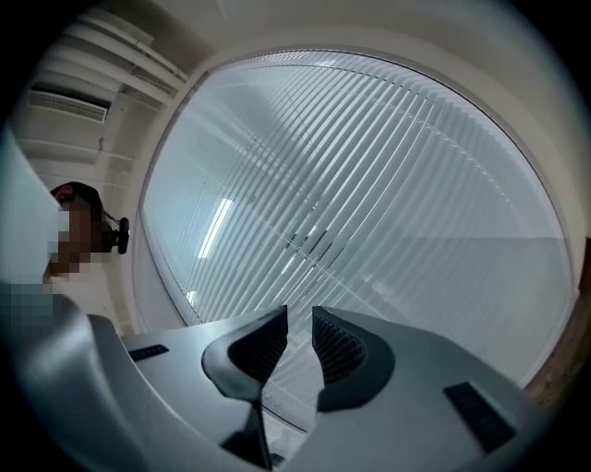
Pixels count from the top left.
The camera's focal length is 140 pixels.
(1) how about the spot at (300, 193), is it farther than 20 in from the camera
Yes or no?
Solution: No
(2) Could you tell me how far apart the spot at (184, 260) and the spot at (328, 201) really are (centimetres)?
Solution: 50.4 cm
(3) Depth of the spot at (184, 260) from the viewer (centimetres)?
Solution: 40.8 cm from the camera.
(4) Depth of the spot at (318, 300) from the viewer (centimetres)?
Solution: Somewhere near 24.7 cm.
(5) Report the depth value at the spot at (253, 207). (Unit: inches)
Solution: Approximately 11.8 in.
